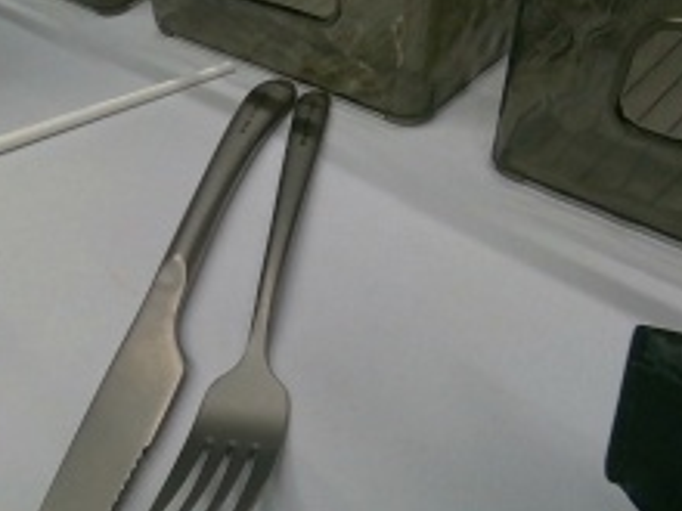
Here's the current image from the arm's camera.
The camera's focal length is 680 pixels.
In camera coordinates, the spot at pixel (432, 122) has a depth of 0.258 m.
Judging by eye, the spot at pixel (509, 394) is 0.176 m from the camera.
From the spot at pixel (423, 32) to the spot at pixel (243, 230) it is 0.088 m.
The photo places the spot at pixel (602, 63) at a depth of 0.194 m.
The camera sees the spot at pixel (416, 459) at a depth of 0.163 m.
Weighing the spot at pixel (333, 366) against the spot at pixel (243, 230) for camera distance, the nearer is the spot at pixel (333, 366).
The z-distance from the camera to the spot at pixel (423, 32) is 0.234 m.
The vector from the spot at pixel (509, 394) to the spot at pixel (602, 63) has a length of 0.091 m.
